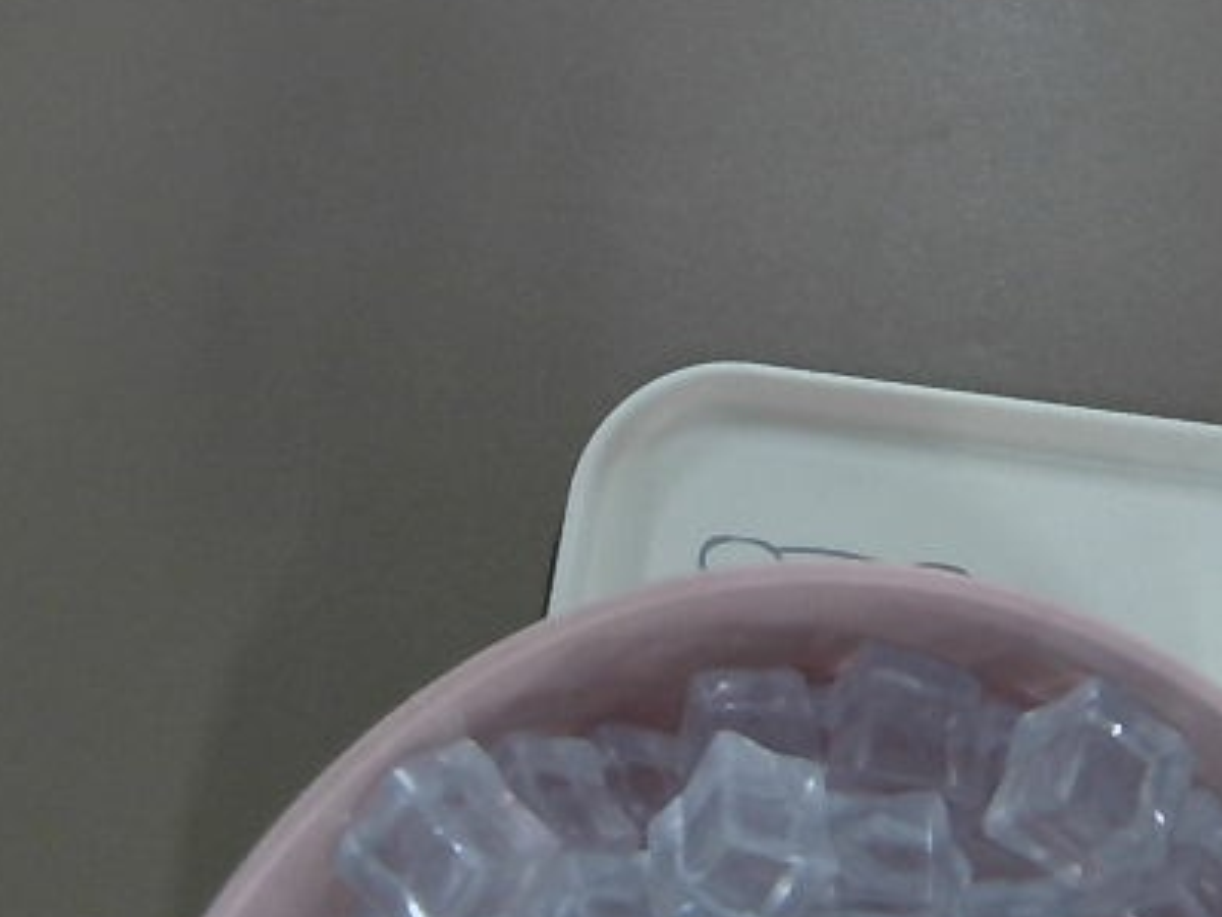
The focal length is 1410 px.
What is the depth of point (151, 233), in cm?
33.8
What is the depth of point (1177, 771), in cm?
21.5
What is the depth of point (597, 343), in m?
0.330
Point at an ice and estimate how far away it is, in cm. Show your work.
Position in the image: (1095, 774)
Endpoints: (1061, 875), (1122, 693)
Span in the image = √((1122 − 1061)² + (875 − 693)²) = 192 px
Physical span ≈ 3.0 cm
Distance = focal length × physical span / span in the image = 1410 × 3.0 / 192 = 22.0 cm
